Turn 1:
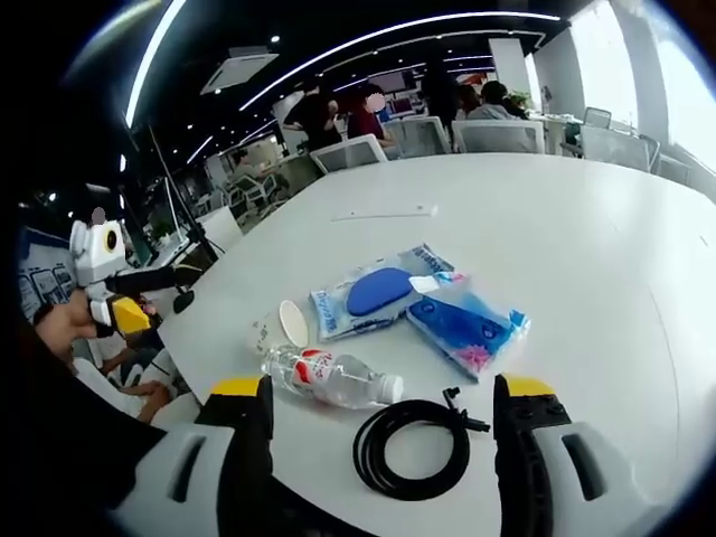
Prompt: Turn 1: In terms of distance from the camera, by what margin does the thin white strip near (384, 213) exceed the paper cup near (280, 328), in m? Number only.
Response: 0.335

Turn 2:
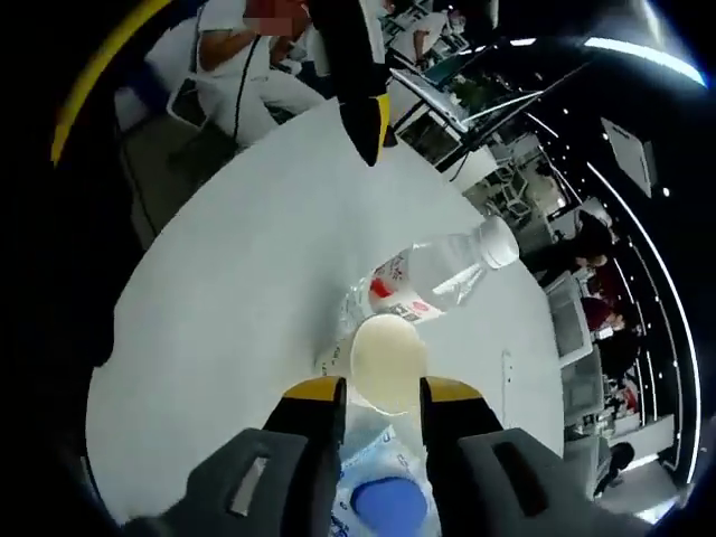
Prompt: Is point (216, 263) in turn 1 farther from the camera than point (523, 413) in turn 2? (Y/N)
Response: Y

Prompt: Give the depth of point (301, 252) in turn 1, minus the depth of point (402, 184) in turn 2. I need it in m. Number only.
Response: 0.079

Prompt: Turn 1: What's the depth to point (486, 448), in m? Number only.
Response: 0.171

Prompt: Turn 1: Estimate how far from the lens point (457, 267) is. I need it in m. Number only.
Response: 0.389

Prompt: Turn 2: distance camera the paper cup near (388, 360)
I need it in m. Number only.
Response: 0.178

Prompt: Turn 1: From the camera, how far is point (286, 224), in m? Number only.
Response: 0.827

